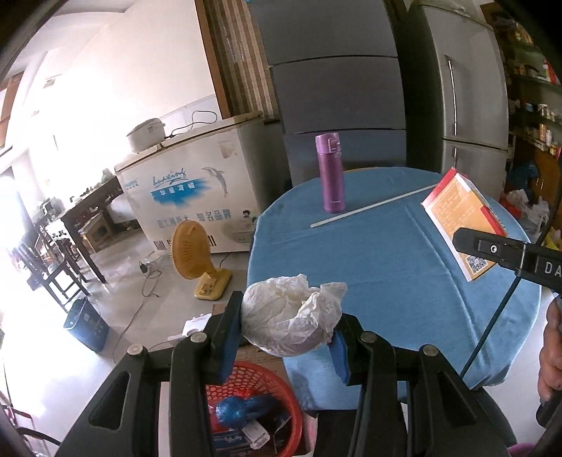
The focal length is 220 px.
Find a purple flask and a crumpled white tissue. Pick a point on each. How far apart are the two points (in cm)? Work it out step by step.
Purple flask: pixel (330, 172), depth ≈ 53.0 cm
Crumpled white tissue: pixel (292, 318), depth ≈ 8.8 cm
Difference across the image ≈ 24.3 cm
Depth difference = 53.0 − 8.8 = 44.2 cm
Straight-line distance = √(difference across the image² + depth difference²) = √(24.3² + 44.2²) = 50.4 cm
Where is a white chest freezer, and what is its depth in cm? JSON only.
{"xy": [197, 197], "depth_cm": 124.2}
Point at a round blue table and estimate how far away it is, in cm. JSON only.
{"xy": [393, 260], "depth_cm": 40.6}
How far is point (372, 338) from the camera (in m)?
0.075
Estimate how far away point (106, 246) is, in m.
2.241
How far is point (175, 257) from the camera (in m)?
1.032
